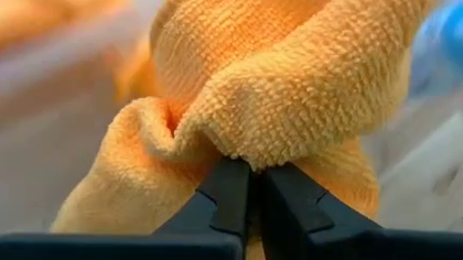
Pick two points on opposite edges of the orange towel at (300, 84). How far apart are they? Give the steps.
True size ≈ 7.9 cm
Edge pixels: (151, 40), (393, 112)
Size in the image = √((393 - 151)² + (112 - 40)²) = 252 px
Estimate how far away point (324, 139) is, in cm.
9.5
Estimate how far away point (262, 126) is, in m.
0.091
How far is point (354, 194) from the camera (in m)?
0.107
